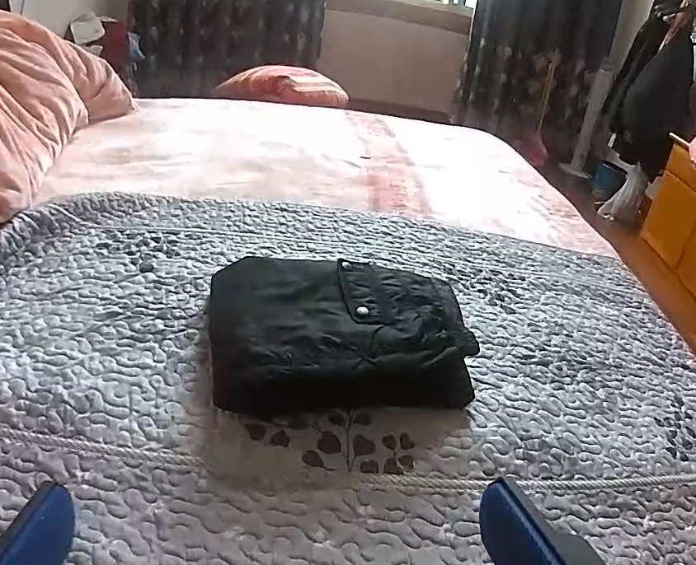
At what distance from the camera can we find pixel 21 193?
74.7 cm

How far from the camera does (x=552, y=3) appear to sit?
3.131 m

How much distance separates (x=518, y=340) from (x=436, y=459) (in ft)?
0.982

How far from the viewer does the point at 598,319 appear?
0.890 meters

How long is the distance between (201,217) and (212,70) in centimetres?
270.0

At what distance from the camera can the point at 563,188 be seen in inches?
129.42

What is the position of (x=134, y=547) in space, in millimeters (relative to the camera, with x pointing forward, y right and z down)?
(408, -201, 254)

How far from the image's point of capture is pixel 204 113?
1.579 meters

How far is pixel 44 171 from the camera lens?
38.91 inches

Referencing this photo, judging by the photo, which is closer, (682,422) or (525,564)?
(525,564)

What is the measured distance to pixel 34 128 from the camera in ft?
3.235

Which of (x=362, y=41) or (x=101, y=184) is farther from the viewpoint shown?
(x=362, y=41)

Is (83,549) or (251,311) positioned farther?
(251,311)

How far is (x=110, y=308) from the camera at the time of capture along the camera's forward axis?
0.668 metres

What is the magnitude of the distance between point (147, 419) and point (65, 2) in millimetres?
2689

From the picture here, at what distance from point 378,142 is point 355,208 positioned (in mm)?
554

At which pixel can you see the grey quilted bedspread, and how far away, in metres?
(111,368), 0.578 metres

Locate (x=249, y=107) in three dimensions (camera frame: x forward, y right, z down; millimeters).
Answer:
(1703, -332, -628)
